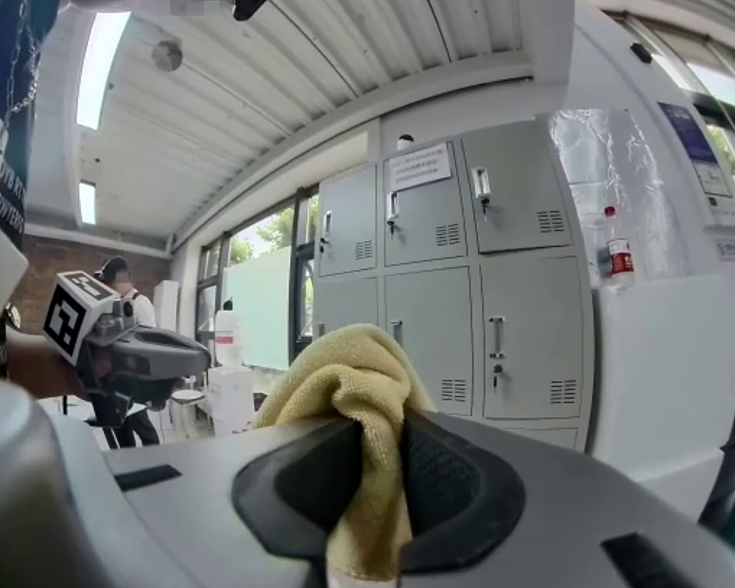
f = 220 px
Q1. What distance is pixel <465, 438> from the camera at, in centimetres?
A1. About 6.6cm.

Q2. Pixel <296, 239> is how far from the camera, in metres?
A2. Its depth is about 2.050m.

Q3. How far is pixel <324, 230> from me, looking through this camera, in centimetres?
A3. Pixel <324, 230> sits about 88.5cm away.

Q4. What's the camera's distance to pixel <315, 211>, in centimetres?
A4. I'd estimate 211.5cm.

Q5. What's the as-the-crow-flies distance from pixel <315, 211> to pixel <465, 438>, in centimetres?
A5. approx 230.1cm

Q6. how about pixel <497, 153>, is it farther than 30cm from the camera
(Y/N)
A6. Y

